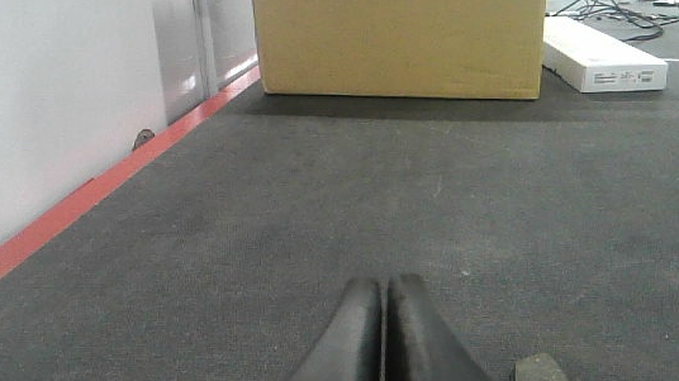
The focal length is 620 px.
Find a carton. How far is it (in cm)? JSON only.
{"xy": [375, 15], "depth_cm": 95.9}
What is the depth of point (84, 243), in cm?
55.9
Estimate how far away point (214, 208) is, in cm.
62.0
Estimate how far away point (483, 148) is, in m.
0.772
